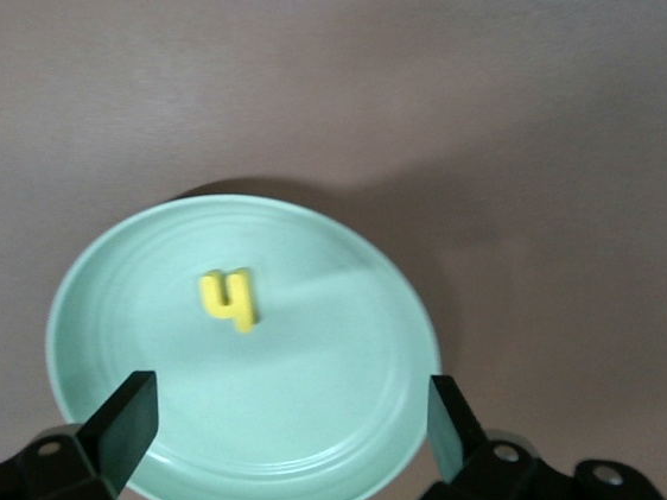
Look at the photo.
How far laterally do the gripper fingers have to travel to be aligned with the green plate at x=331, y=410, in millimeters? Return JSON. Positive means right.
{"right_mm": 15}
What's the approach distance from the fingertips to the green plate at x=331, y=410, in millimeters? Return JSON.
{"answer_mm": 96}
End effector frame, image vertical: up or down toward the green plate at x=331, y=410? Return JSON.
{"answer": "down"}
